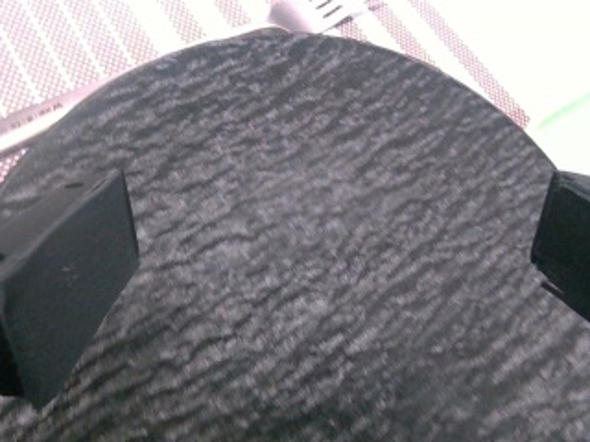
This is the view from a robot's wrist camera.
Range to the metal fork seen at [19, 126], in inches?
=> In this image, the depth of the metal fork seen at [19, 126] is roughly 6 in.
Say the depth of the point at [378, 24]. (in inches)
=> The z-distance from the camera to the point at [378, 24] is 8 in.
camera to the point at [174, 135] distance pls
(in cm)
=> The point at [174, 135] appears at a camera distance of 14 cm.
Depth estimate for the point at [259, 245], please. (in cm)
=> In camera coordinates, the point at [259, 245] has a depth of 14 cm.
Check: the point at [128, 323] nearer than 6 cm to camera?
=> no
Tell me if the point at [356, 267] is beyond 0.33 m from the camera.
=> no
